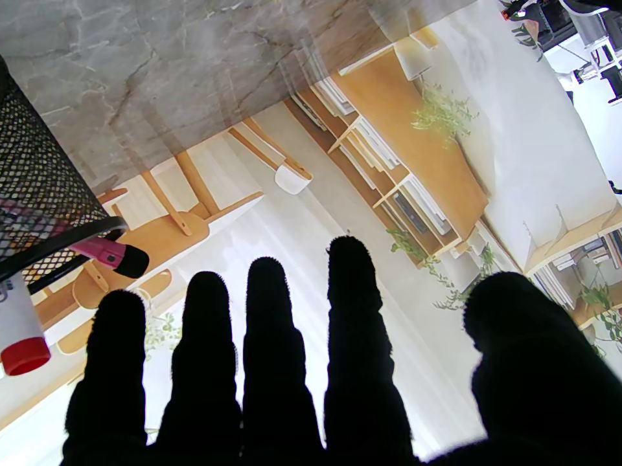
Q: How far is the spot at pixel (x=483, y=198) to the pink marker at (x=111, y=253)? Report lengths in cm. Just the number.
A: 66.6
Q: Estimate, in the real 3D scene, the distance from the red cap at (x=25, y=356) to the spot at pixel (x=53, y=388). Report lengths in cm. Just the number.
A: 34.9
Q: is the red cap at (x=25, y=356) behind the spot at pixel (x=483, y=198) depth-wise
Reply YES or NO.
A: NO.
